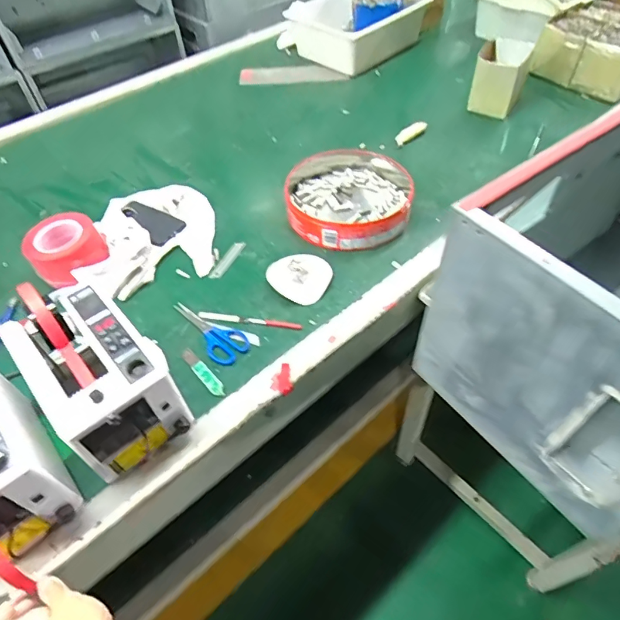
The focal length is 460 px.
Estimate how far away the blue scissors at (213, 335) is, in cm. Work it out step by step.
Edge pixels: (174, 308), (250, 344)
Physical span across the view ≈ 14.2 cm
Span in pixels = sqrt((250 - 174)^2 + (344 - 308)^2) = 84 px
Distance from the camera = focal length * physical span / span in pixels = 460 * 14.2 / 84 = 77.8 cm
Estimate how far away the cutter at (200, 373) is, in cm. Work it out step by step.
Edge pixels: (183, 351), (224, 396)
Physical span across the view ≈ 9.5 cm
Span in pixels = sqrt((224 - 183)^2 + (396 - 351)^2) = 61 px
Distance from the camera = focal length * physical span / span in pixels = 460 * 9.5 / 61 = 71.6 cm
